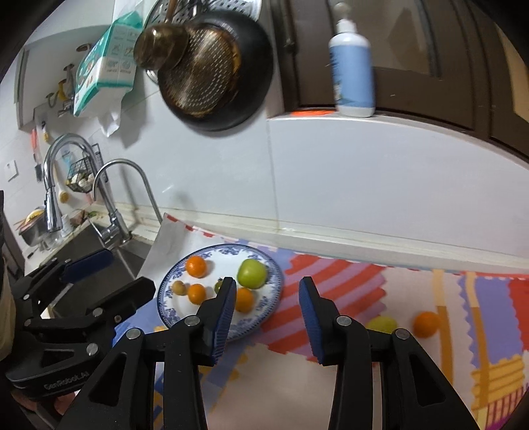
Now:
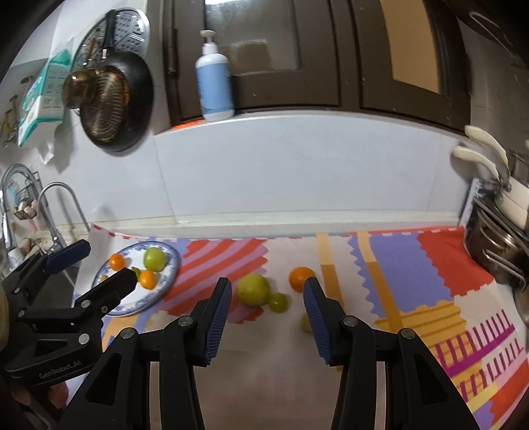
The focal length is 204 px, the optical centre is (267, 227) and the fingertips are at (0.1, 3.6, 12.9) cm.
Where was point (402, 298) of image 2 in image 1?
[493, 349]
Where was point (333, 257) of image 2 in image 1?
[445, 298]
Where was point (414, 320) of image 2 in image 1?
[496, 373]
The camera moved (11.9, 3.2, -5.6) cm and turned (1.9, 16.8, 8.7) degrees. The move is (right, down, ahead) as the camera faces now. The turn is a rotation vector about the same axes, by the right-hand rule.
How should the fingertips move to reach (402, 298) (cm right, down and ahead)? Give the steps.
In image 1: (493, 349)
Lens distortion: too large to triangulate
Estimated depth ≈ 26.4 cm
Right of the camera ≈ 22.0 cm
Down from the camera ≈ 11.5 cm
From the fingertips = (right, down, depth) − fingertips = (22.0, 11.5, 26.4) − (0.1, 3.6, 12.9) = (21.9, 7.9, 13.5) cm
Between the fingers? no
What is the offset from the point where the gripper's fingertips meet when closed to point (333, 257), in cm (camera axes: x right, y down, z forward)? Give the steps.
In image 1: (445, 298)
Lens distortion: too large to triangulate
Estimated depth ≈ 36.5 cm
Right of the camera ≈ 12.3 cm
Down from the camera ≈ 5.6 cm
From the fingertips = (right, down, depth) − fingertips = (12.3, 5.6, 36.5) − (0.1, 3.6, 12.9) = (12.2, 2.0, 23.6) cm
Between the fingers? no
